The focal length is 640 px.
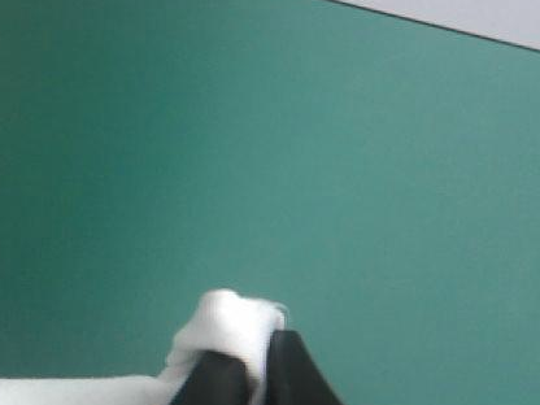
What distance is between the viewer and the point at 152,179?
0.304m

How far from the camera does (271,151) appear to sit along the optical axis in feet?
1.022

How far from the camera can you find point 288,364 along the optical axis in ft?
0.336

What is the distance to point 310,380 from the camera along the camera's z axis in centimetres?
9.7

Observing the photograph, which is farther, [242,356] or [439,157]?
[439,157]

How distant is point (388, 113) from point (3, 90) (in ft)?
0.633

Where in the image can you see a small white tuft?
[225, 322]

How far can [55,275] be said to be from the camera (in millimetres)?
286

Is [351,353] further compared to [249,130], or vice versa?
[249,130]

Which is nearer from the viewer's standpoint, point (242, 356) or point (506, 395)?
point (242, 356)

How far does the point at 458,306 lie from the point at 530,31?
0.152 m

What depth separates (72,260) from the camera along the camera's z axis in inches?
11.35

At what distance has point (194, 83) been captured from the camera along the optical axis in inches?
12.77

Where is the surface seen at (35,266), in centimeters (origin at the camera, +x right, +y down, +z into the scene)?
(-10.6, 2.9, 28.7)

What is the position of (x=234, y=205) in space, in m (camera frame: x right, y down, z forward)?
(-0.017, 0.002, 0.300)

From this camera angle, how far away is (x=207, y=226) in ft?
0.970

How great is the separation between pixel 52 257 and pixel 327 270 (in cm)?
12.5

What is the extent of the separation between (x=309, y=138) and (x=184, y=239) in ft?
0.259
